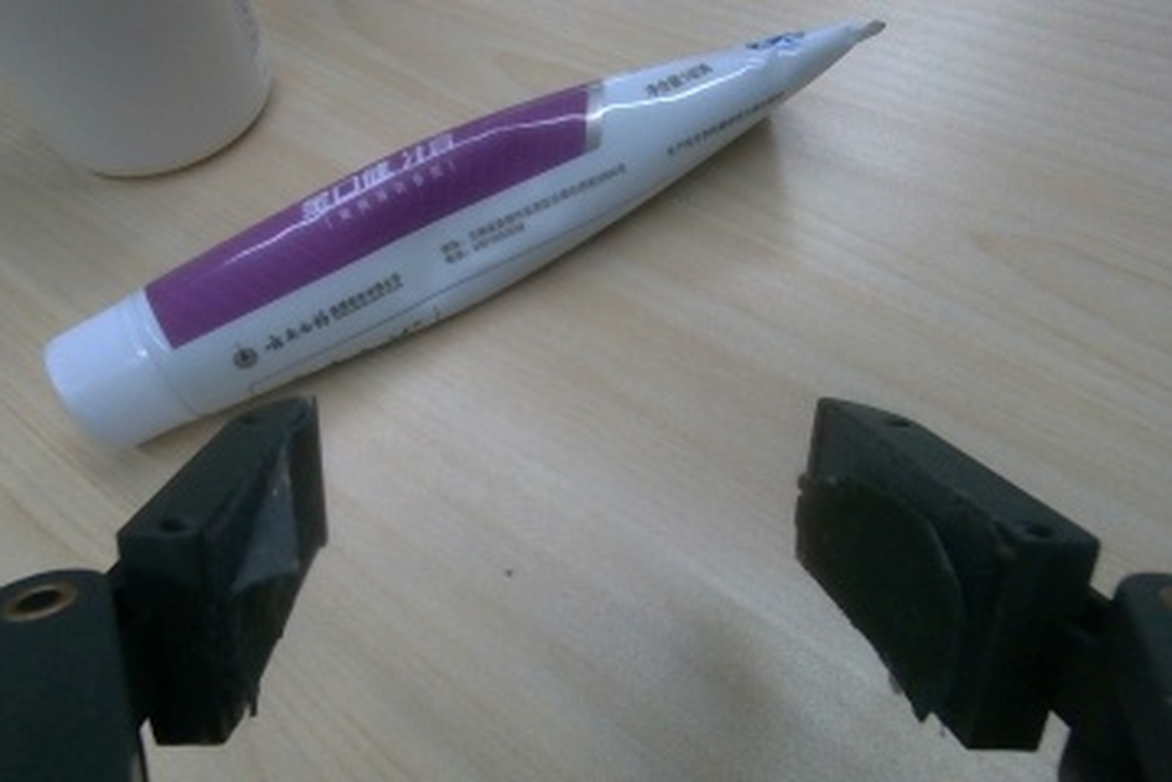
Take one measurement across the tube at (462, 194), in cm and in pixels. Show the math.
True size: about 3.6 cm
Edge pixels: (434, 137), (506, 283)
Apparent size = sqrt((506 - 434)^2 + (283 - 137)^2) = 163 px
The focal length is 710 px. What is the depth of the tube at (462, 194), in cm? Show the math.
Depth = focal length * true size / apparent size = 710 * 3.6 / 163 = 15.7 cm
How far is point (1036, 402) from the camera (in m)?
0.147
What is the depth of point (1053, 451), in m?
0.141
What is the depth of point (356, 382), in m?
0.163
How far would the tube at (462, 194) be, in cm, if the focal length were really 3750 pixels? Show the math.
Depth = focal length * true size / apparent size = 3750 * 3.6 / 163 = 82.8 cm
